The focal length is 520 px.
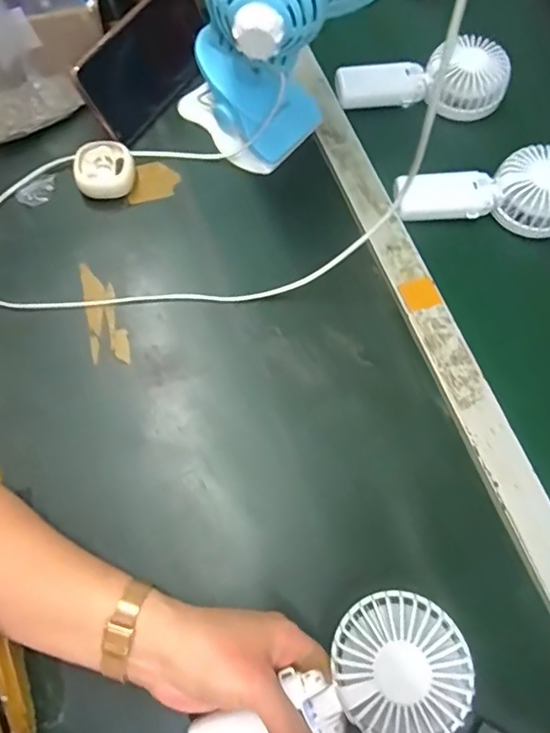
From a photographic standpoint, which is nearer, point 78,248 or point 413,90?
point 78,248

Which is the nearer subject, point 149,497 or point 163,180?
point 149,497

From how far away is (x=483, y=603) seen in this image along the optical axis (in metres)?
0.396

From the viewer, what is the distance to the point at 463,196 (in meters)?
0.503

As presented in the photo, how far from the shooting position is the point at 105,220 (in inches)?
19.54

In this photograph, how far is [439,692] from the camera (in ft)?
1.015

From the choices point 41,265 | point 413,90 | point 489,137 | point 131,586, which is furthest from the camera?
point 489,137

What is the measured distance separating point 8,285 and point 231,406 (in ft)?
0.748

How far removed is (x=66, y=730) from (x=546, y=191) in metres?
0.584

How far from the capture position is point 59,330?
452 mm

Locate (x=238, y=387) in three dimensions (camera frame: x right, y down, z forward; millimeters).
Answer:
(-31, 18, 444)

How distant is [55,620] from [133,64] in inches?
23.35

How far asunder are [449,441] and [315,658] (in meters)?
0.196

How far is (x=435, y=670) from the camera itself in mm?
312

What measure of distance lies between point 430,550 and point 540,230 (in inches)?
12.82

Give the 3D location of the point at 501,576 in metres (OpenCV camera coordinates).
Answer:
(0.172, 0.160, 0.396)

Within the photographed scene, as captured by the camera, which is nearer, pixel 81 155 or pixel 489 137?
pixel 81 155

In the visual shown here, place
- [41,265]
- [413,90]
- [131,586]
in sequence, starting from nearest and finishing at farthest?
[131,586]
[41,265]
[413,90]

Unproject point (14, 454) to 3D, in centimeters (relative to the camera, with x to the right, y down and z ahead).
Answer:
(-20.8, 7.0, 41.6)

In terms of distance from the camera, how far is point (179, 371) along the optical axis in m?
0.449

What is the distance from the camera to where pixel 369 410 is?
0.436 meters

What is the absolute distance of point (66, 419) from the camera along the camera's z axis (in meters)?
0.425

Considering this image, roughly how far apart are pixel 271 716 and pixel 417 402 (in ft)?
0.834
